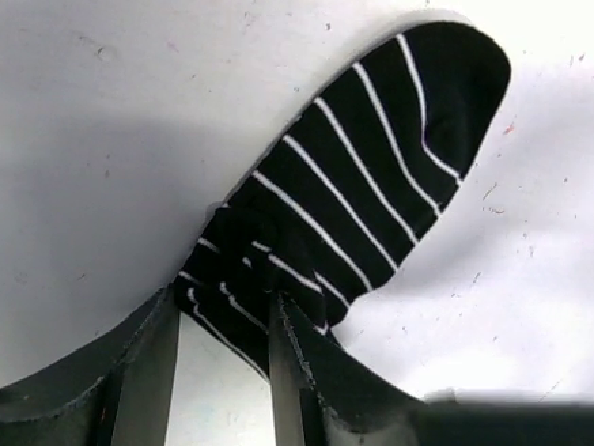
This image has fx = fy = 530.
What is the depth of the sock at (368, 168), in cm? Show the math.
Physical size ≈ 12.1 cm
Edge pixels: (220, 340), (484, 35)
Size in the image = √((484 - 220)² + (340 - 35)²) = 403 px
Depth = focal length × physical size / size in the image = 530 × 12.1 / 403 = 15.9 cm
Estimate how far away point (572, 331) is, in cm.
38.2
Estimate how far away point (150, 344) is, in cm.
11.2
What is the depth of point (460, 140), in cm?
17.1
